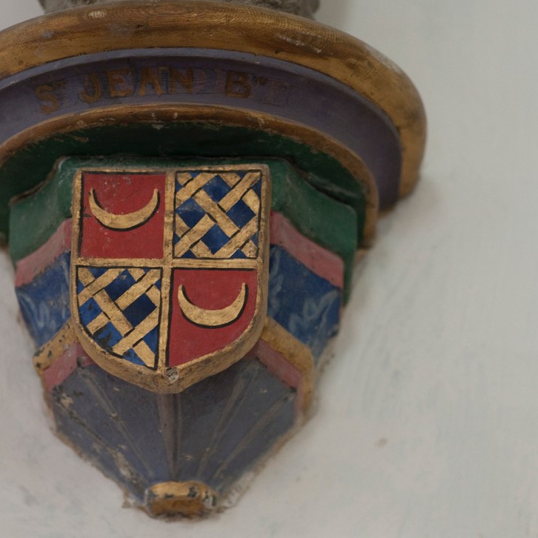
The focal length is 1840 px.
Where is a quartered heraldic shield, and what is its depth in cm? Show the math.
Location: (170, 269)
Endpoints: (146, 387), (192, 168)
Size in pixels = sqrt((192 - 146)^2 + (387 - 168)^2) = 224 px
Real size: about 17.4 cm
Depth = focal length * real size / size in pixels = 1840 * 17.4 / 224 = 142.9 cm
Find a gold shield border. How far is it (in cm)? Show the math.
Location: (167, 264)
Endpoints: (160, 393), (189, 169)
Size in pixels = sqrt((189 - 160)^2 + (393 - 169)^2) = 226 px
Real size: about 17.3 cm
Depth = focal length * real size / size in pixels = 1840 * 17.3 / 226 = 140.8 cm
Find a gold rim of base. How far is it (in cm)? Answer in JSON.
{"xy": [181, 34], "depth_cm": 139.9}
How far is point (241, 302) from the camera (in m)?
1.417
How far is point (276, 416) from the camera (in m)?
1.522
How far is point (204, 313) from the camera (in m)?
1.412
